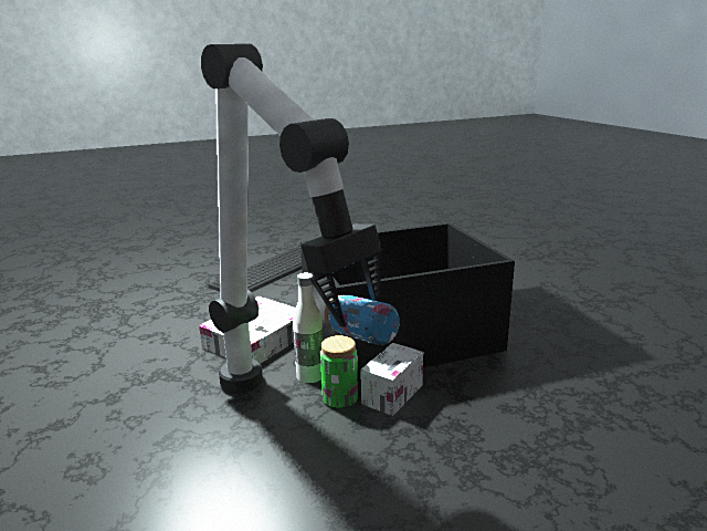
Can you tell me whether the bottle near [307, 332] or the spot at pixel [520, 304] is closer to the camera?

Looking at the bottle near [307, 332] and the spot at pixel [520, 304], what sits nearer the lens is the bottle near [307, 332].

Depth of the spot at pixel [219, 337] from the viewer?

Along the camera's viewing axis, the spot at pixel [219, 337] is 1287 mm out.

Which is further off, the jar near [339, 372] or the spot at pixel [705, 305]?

Of the two, the jar near [339, 372] and the spot at pixel [705, 305], the farther is the spot at pixel [705, 305].

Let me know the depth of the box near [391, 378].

From the lens, the box near [391, 378] is about 1056 mm away.

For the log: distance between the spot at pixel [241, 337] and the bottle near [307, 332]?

Measured point to point, the spot at pixel [241, 337] and the bottle near [307, 332] are 133 mm apart.

